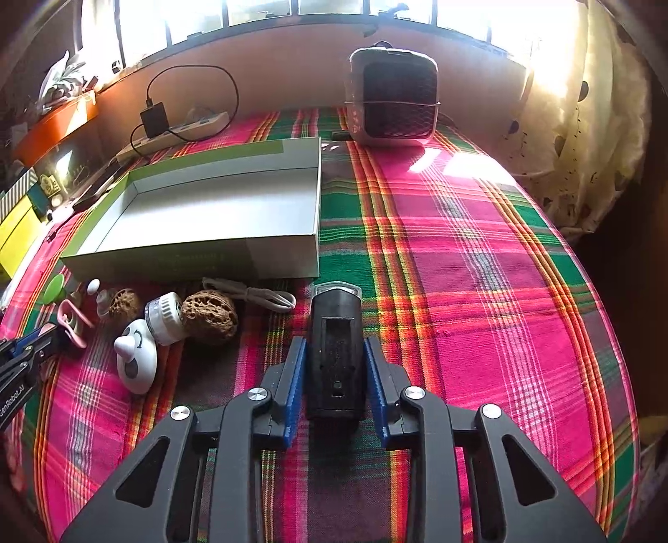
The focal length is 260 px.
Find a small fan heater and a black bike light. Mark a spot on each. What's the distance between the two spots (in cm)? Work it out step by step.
Small fan heater: pixel (395, 98), depth ≈ 23.3 cm
Black bike light: pixel (334, 355), depth ≈ 10.7 cm
Offset across the image ≈ 24.9 cm
Depth offset = 23.3 − 10.7 = 12.6 cm
Straight-line distance = √(offset across the image² + depth offset²) = √(24.9² + 12.6²) = 27.9 cm
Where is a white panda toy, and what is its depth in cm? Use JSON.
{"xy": [136, 355], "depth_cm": 10.1}
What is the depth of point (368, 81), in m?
0.22
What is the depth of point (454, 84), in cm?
38.8
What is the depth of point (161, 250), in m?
0.14
